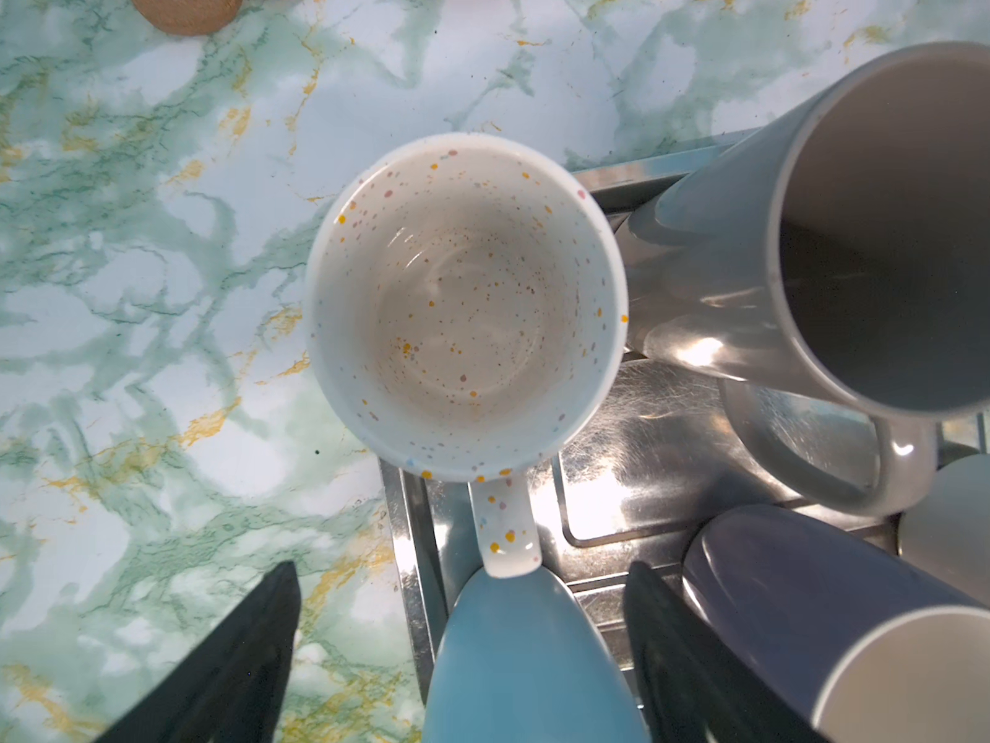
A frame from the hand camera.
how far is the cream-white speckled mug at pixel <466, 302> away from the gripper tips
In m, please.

0.132 m from the fingertips.

